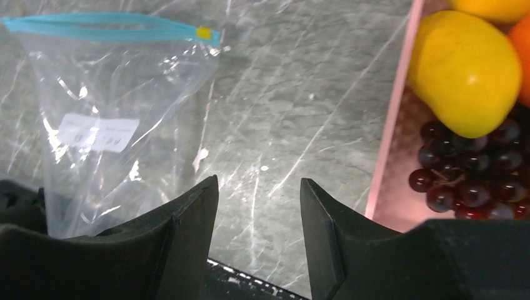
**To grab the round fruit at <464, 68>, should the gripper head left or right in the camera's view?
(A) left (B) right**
B

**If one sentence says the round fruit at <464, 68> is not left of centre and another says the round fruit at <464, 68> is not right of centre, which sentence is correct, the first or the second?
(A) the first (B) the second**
A

